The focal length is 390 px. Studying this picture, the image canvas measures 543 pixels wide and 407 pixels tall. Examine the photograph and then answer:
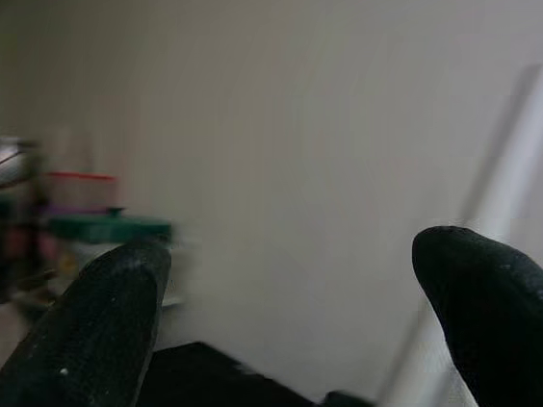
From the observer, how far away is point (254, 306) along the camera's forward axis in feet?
2.891

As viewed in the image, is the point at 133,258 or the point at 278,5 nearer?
the point at 133,258

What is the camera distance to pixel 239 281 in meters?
0.910

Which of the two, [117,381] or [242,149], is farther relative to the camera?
[242,149]

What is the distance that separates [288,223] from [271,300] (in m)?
0.175

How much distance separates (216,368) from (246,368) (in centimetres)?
7.0

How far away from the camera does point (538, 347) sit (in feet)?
0.204

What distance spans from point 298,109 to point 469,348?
0.789 metres

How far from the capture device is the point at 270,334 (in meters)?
0.856

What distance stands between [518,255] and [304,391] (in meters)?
0.815

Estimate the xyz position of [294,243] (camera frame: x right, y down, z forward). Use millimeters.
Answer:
(48, 86, 831)

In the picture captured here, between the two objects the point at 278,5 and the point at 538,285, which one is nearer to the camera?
the point at 538,285

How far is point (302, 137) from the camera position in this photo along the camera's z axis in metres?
0.826

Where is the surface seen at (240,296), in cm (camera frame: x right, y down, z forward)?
(-7.3, 21.7, 90.6)

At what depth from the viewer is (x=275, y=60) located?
2.837 feet

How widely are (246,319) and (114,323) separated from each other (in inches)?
33.90

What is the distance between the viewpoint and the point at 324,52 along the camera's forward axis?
80.8cm

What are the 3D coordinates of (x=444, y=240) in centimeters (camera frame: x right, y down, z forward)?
(4.1, 0.9, 9.1)

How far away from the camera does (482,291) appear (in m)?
0.074

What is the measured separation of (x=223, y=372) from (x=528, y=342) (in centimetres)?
87.1

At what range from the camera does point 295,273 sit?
82.8cm
